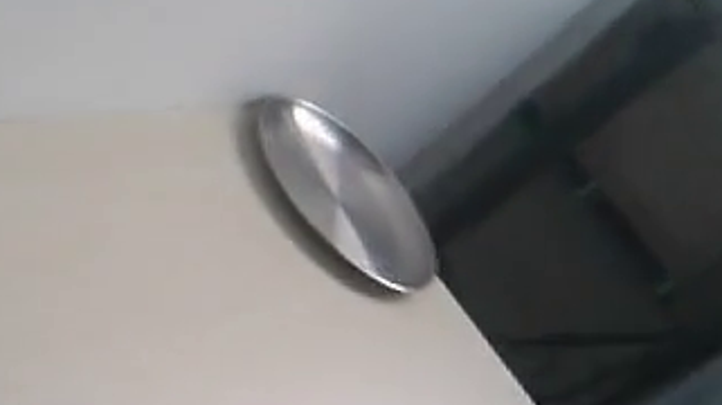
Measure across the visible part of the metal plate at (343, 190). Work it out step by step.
Actual size ≈ 20.5 cm
Edges: (257, 104), (430, 278)
Size in pixels = √((430 − 257)² + (278 − 104)²) = 245 px
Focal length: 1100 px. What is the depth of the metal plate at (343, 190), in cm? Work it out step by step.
Depth = focal length × actual size / size in pixels = 1100 × 20.5 / 245 = 92.0 cm
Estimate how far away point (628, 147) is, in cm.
367.1
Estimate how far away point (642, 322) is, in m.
3.640
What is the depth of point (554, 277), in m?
3.565
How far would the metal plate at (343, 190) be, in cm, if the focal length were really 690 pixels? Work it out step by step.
Depth = focal length × actual size / size in pixels = 690 × 20.5 / 245 = 57.7 cm
